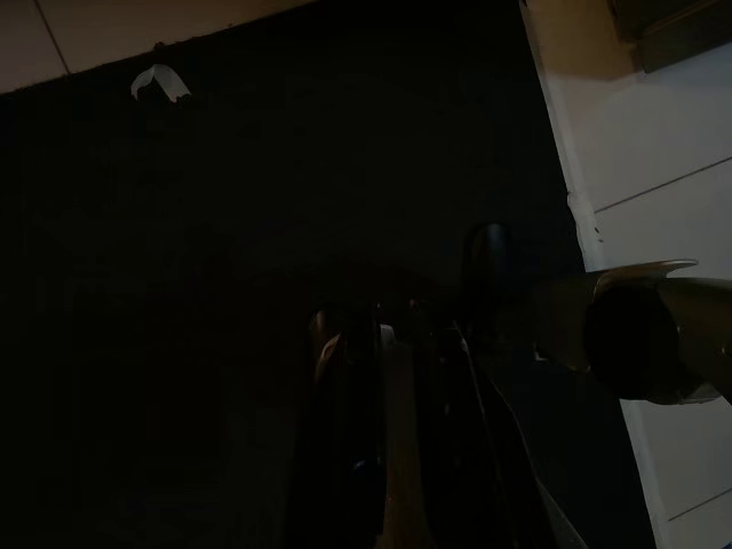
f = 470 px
Q: What is the distance between the camera and the surface at x=46, y=220? Roughly is fine.
A: Depth: 57cm.
Q: What is the distance between the camera and the surface at x=572, y=332? Roughly is fine.
A: Depth: 40cm.
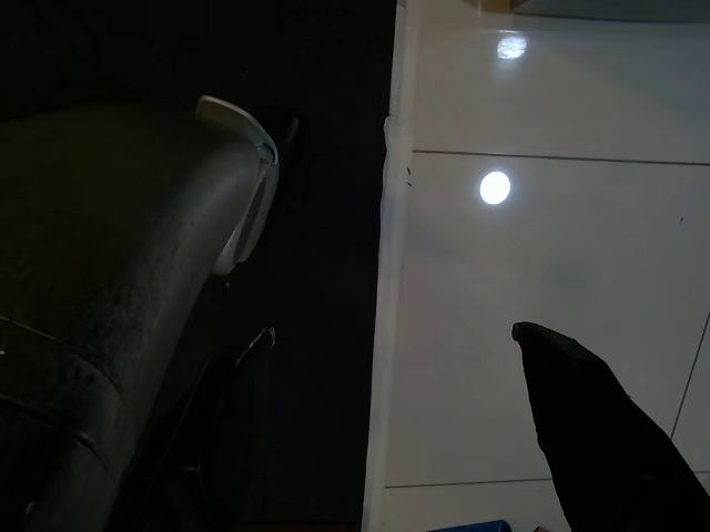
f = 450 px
Q: What is the distance between the camera and the surface at x=407, y=417? Roughly is fine.
A: Depth: 73cm.
Q: What is the distance between the camera and the surface at x=94, y=351? Roughly is fine.
A: Depth: 9cm.
